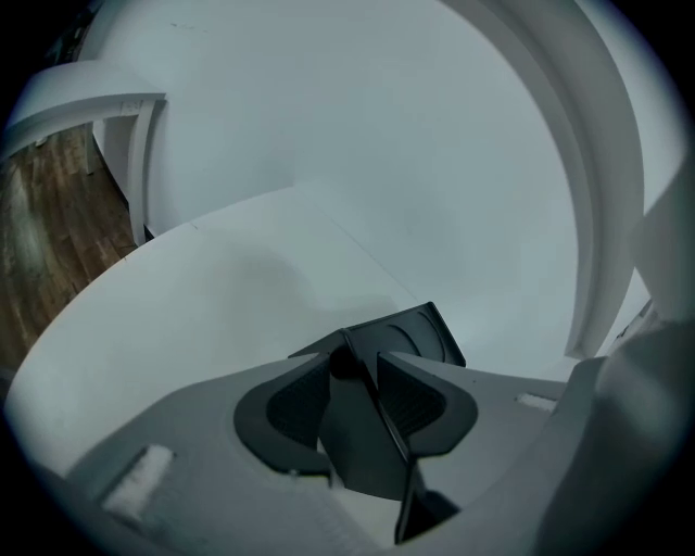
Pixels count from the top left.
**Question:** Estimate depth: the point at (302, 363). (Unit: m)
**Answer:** From where the picture was taken, the point at (302, 363) is about 0.080 meters away.

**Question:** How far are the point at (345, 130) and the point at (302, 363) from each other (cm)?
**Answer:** Going straight from the point at (345, 130) to the point at (302, 363) covers 35.2 centimeters.

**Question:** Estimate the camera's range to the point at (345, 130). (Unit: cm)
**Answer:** The range from the camera to the point at (345, 130) is 24.0 centimeters.

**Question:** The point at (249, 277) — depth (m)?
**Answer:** The distance between the lens and the point at (249, 277) is 0.171 meters.

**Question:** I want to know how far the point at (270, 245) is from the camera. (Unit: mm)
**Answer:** The camera is separated from the point at (270, 245) by 217 millimeters.

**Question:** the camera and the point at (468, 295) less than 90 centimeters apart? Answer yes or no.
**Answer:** yes

